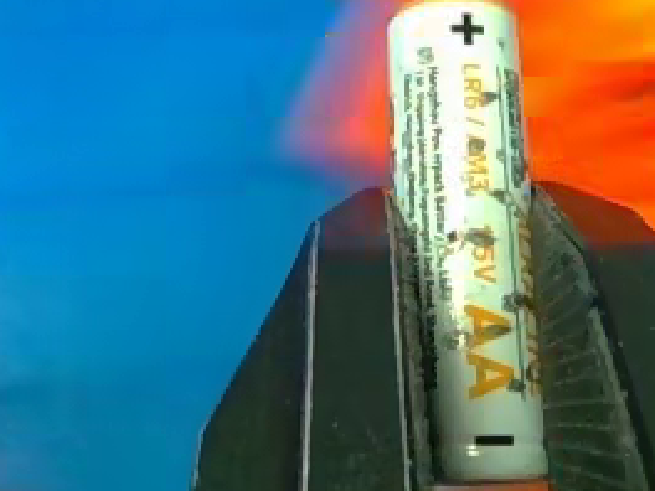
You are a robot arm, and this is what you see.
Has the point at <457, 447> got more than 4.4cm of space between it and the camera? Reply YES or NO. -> YES
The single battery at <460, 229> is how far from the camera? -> Roughly 9.3cm from the viewpoint.
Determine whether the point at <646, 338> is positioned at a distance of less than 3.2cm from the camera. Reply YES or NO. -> NO
